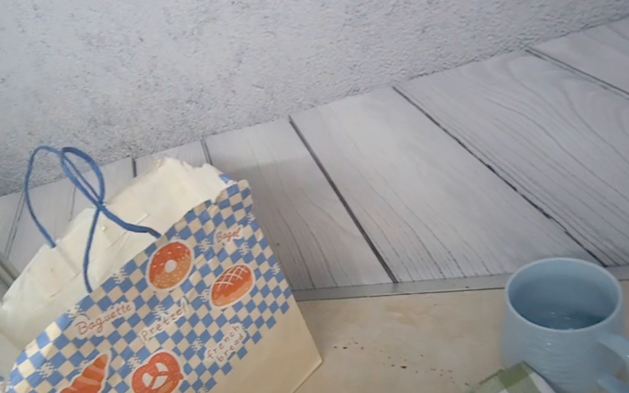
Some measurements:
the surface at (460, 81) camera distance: 51.2 cm
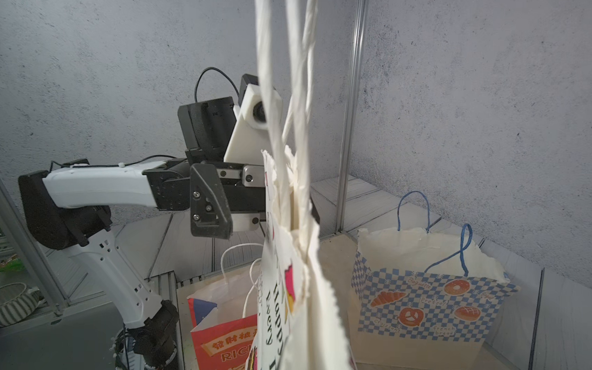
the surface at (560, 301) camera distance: 45.6 cm
